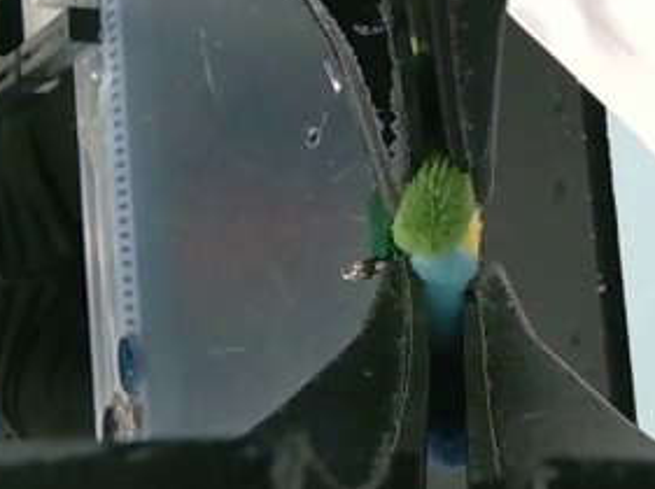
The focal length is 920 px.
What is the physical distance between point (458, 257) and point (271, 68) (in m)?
0.409

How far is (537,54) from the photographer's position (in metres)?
0.343

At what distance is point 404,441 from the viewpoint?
8.0cm

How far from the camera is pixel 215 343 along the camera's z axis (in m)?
0.606

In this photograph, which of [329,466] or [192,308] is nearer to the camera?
[329,466]

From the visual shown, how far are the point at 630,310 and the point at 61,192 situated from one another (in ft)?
2.067

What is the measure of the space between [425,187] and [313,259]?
0.368m

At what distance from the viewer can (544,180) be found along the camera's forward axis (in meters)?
0.346

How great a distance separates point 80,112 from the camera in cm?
78.2

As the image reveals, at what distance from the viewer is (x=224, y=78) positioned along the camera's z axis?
57.2cm

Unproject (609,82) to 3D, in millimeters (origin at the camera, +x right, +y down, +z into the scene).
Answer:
(101, -58, 314)

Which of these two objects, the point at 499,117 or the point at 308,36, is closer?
the point at 499,117

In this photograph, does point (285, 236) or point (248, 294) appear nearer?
point (285, 236)

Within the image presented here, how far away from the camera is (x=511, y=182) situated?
0.361 meters

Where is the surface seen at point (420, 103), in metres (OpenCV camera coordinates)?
(0.013, -0.019, 0.123)

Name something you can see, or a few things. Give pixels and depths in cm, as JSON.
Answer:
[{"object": "brooch", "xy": [441, 220], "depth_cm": 12.8}]

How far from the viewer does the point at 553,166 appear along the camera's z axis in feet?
1.121

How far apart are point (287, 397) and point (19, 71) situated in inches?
19.33
